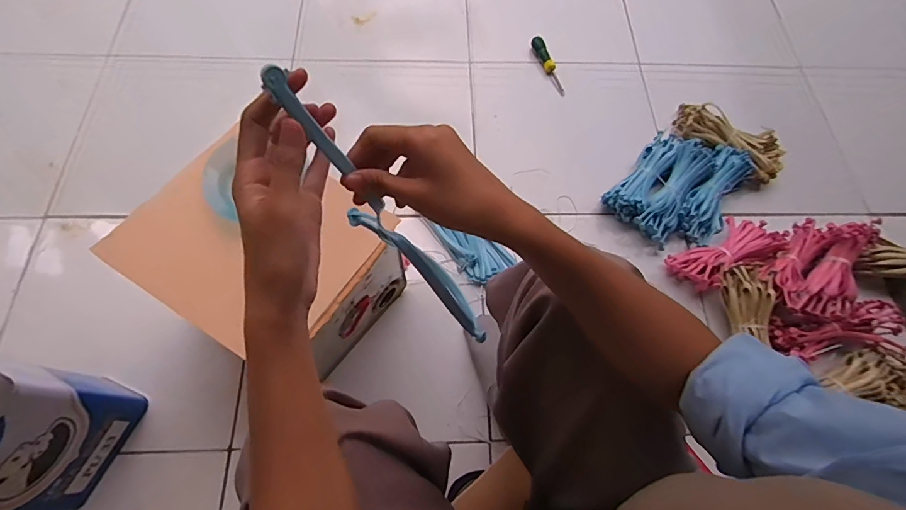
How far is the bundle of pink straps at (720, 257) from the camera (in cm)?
79.9
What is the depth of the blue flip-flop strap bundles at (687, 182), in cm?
84.0
